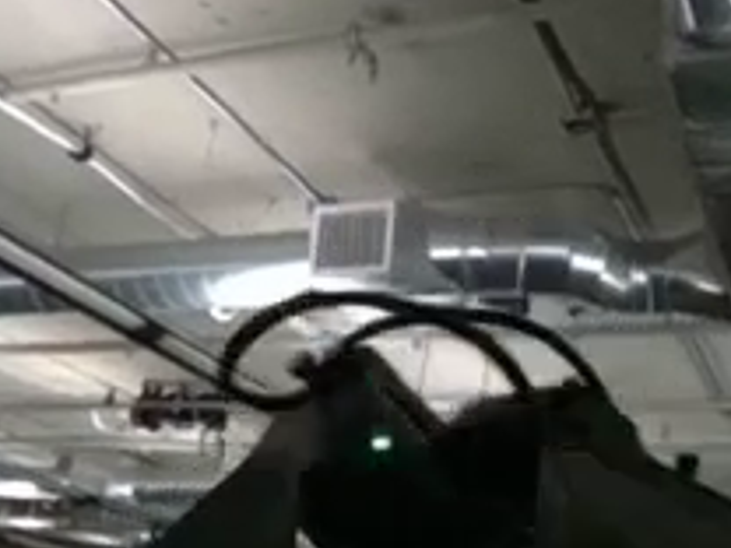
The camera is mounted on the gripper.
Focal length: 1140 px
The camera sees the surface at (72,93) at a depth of 3.6 meters.
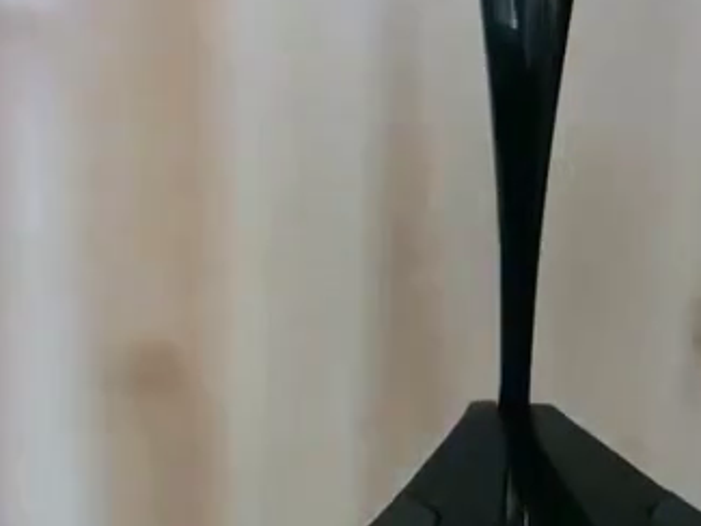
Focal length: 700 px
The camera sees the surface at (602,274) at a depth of 0.2 meters.
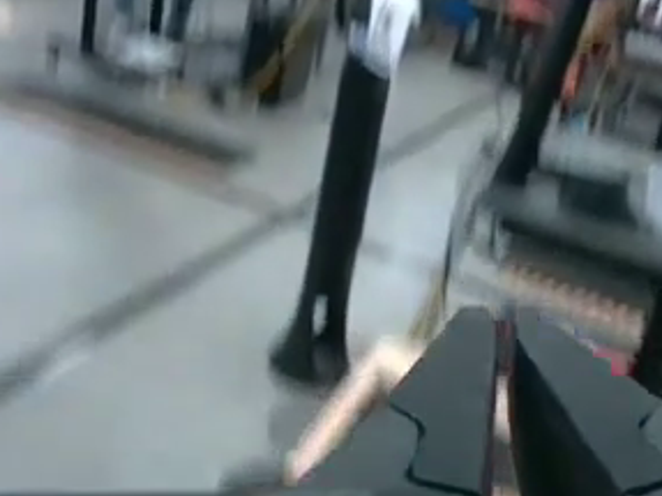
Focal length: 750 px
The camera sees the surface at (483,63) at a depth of 5.2 meters.
